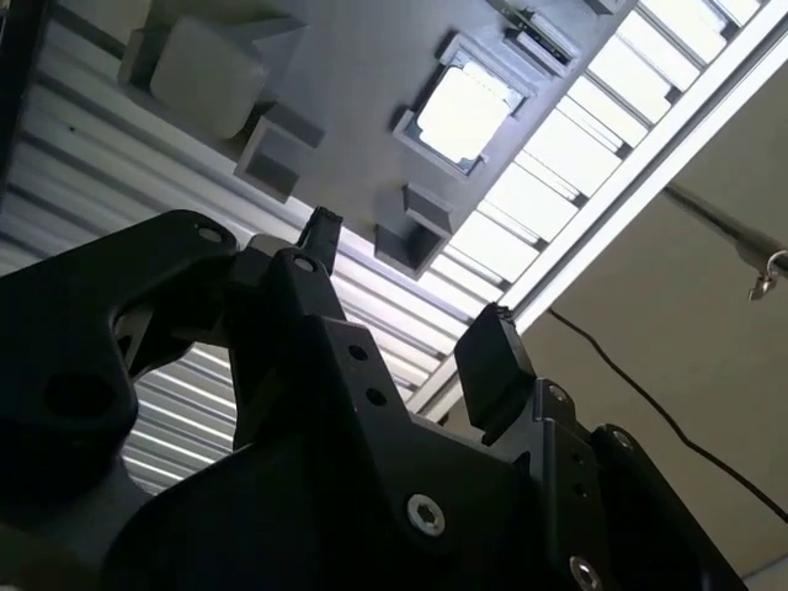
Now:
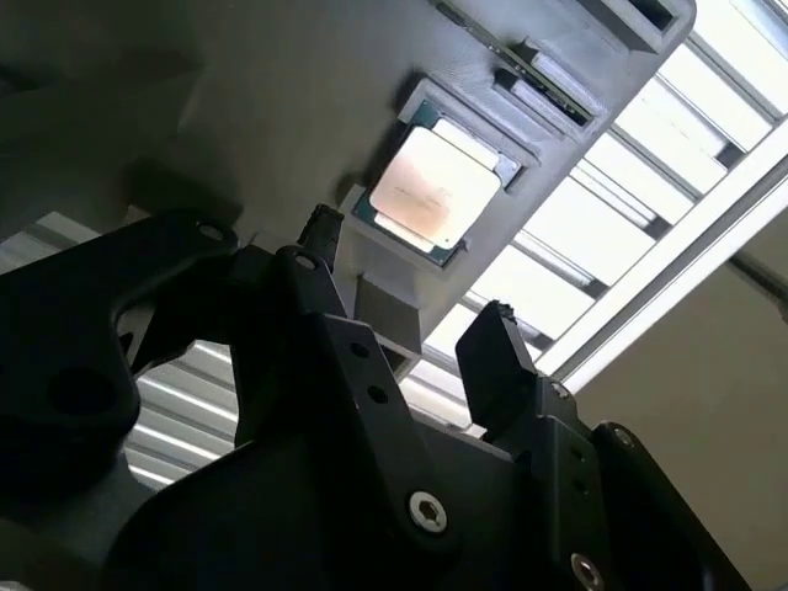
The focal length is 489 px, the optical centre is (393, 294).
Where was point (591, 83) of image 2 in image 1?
[571, 38]
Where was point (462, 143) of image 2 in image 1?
[483, 79]
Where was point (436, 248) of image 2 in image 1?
[463, 159]
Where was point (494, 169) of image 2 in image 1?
[505, 99]
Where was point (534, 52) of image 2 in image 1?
[532, 13]
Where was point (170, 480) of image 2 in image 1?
hidden
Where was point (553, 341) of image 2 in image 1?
[547, 243]
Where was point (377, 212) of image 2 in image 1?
[422, 131]
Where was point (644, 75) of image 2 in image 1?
[608, 32]
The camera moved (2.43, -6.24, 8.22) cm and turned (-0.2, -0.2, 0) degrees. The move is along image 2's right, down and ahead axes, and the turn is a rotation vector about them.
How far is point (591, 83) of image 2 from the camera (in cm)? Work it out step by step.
Match in image 1: (571, 38)
Lens distortion: small
Without the rotation = (571, 38) rotated by (0.2, 0.2, 0) degrees = (573, 35)
Disparity in y = 35 - 83 = -48 px
Pixels from centre = 35 - 294 = -259 px
Depth = (focal length * move down - pixels from centre * move ahead) / disparity = (489 * (-6.24) - (-259) * 8.22) / (-48) = (-3051.36 - (-2128.98)) / (-48) = -922.38 / (-48) = 19.2 cm
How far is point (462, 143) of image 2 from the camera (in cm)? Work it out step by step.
Match in image 1: (483, 79)
Lens distortion: small
Without the rotation = (483, 79) rotated by (0.2, 0.2, 0) degrees = (485, 77)
Disparity in y = 77 - 143 = -66 px
Pixels from centre = 77 - 294 = -217 px
Depth = (focal length * move down - pixels from centre * move ahead) / disparity = (489 * (-6.24) - (-217) * 8.22) / (-66) = (-3051.36 - (-1783.74)) / (-66) = -1267.62 / (-66) = 19.2 cm
